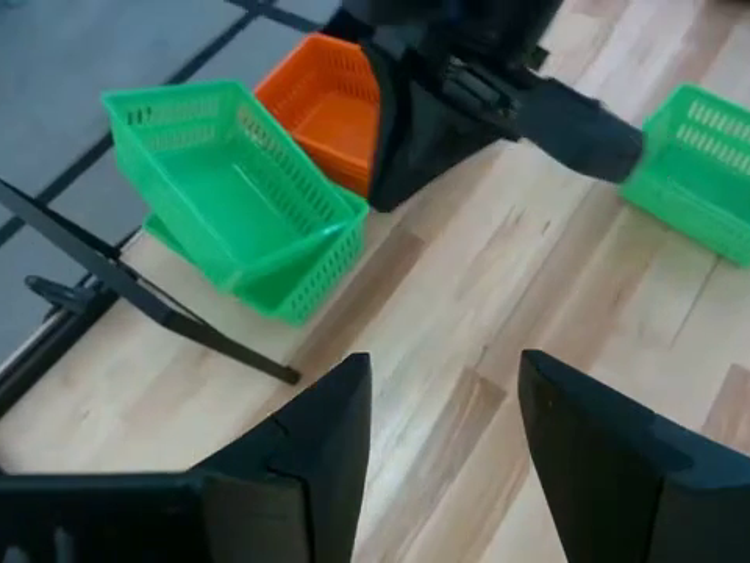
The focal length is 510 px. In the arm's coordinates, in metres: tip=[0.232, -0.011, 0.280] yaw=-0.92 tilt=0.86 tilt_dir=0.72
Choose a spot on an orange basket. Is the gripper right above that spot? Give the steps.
Orange basket: pixel (317, 93)
Where the gripper would land: (449, 511)
Gap right in the picture ~ -0.107 m
Gap up in the picture ~ 0.369 m
Picture right, in the arm's axes = (cos(yaw), sin(yaw)) = (cos(-0.92), sin(-0.92)) = (0.606, -0.796)
Picture up, in the arm's axes = (-sin(yaw), cos(yaw)) = (0.796, 0.606)
Move = gap right * picture right + gap up * picture up = -0.107 * (0.606, -0.796) + 0.369 * (0.796, 0.606) = (0.229, 0.309) m
New position = tip + move = (0.232, -0.011) + (0.229, 0.309) = (0.461, 0.298) m
Distance to move = sqrt(0.229**2 + 0.309**2) = 0.385 m
Lined up (within 0.02 m)? 0.385 >= 0.02, so no
